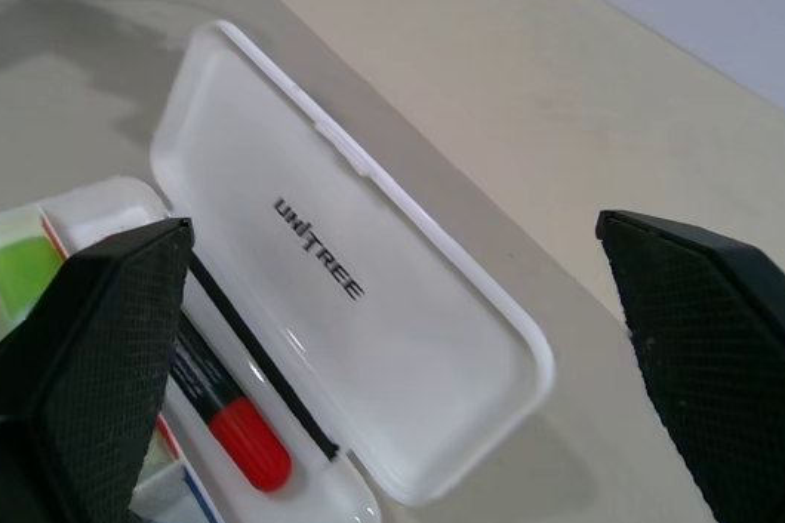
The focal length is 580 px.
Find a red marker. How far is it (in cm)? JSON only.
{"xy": [216, 397], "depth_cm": 20.8}
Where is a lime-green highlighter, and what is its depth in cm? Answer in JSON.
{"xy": [22, 267], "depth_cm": 22.7}
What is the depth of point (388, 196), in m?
0.189
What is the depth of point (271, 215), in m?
0.233
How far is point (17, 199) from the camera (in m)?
0.269
